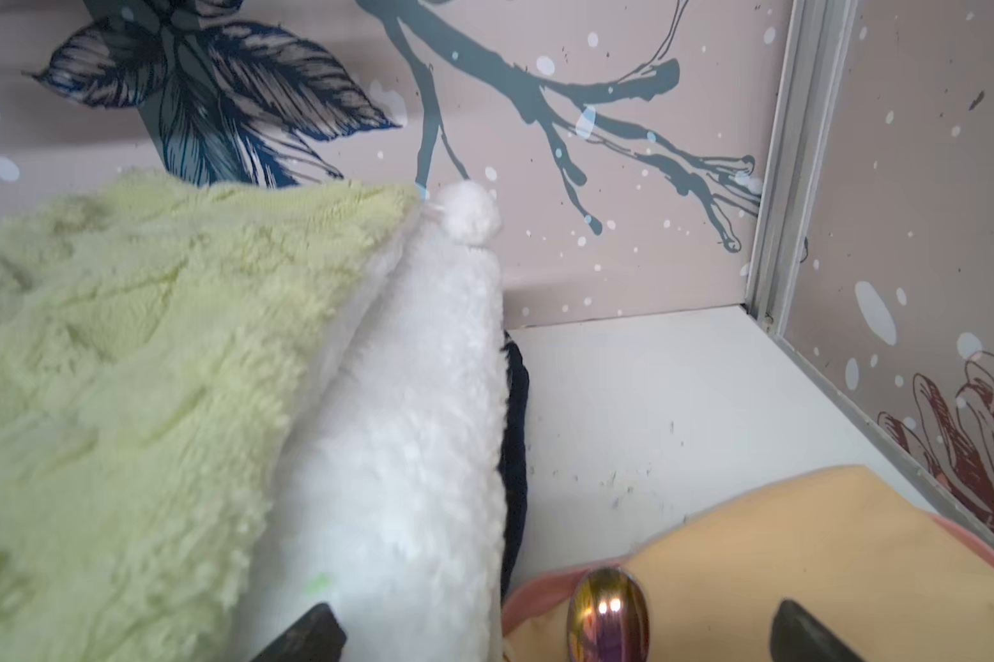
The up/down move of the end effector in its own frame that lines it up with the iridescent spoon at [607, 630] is 98mm down.
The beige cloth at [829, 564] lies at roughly 228mm from the camera.
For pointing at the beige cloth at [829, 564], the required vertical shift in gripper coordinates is down.
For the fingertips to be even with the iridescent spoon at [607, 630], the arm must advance 67mm.
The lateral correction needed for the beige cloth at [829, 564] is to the right.
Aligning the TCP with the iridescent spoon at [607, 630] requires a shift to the right.
